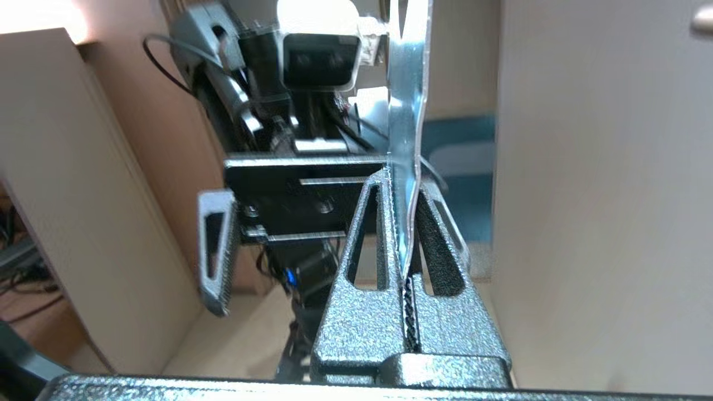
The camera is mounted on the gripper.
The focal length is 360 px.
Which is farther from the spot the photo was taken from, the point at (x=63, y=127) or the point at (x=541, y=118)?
the point at (x=63, y=127)
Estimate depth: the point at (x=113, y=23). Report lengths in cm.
~101.1 cm
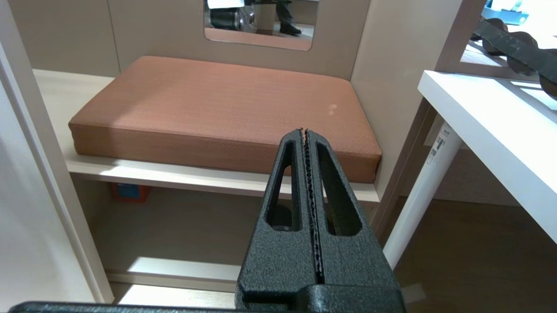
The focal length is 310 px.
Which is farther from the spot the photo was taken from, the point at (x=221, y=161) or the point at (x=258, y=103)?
the point at (x=258, y=103)
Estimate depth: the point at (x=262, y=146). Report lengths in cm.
~65.9 cm
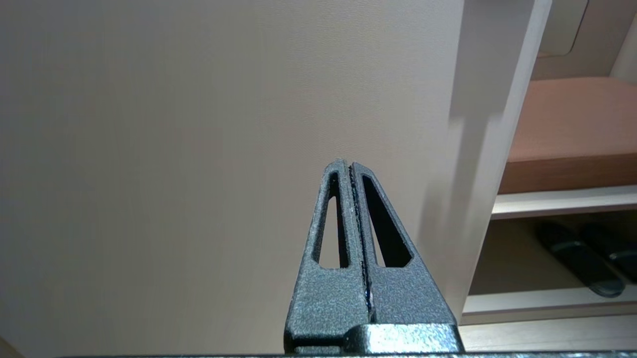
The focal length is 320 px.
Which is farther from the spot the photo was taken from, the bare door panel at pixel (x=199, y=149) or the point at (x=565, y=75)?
the point at (x=565, y=75)
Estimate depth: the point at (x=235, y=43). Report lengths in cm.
~37.1 cm
